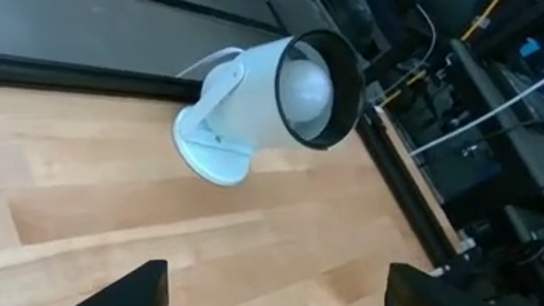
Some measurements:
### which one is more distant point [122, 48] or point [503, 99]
point [122, 48]

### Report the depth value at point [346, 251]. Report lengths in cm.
67.3 centimeters

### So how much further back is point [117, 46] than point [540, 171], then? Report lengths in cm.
82.8 centimeters

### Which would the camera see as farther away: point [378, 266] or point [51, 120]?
point [378, 266]

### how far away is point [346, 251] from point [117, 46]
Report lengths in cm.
162.3 centimeters

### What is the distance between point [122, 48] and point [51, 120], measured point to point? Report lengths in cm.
170.2 centimeters

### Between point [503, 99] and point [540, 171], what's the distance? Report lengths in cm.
21.7 centimeters

